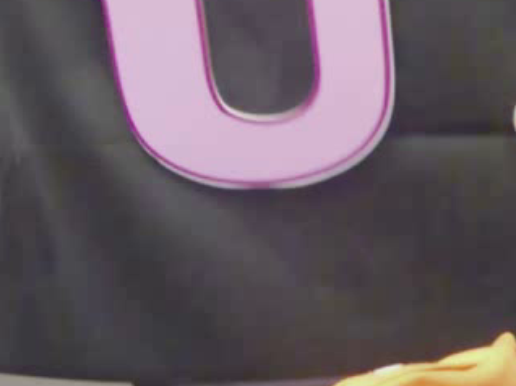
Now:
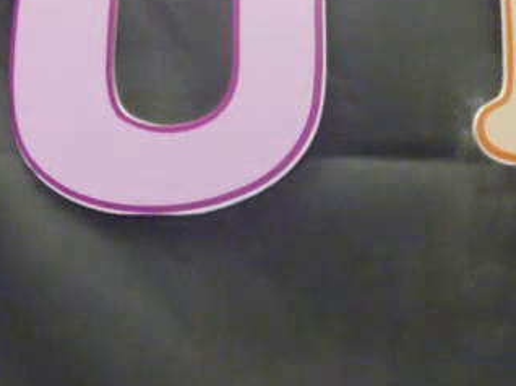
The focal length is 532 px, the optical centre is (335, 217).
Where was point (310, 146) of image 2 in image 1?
[386, 131]
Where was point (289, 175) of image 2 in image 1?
[370, 154]
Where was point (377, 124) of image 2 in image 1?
[437, 107]
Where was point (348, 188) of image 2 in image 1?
[416, 160]
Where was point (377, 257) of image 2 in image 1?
[438, 202]
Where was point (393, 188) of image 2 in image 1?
[448, 155]
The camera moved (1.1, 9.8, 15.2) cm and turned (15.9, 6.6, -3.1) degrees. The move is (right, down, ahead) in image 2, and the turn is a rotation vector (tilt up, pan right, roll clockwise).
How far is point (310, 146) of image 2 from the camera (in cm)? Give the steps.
Match in image 1: (386, 131)
Lens distortion: too large to triangulate
Depth ≈ 34.7 cm
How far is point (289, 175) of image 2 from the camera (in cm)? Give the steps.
Match in image 1: (370, 154)
Lens distortion: too large to triangulate
Depth ≈ 34.8 cm
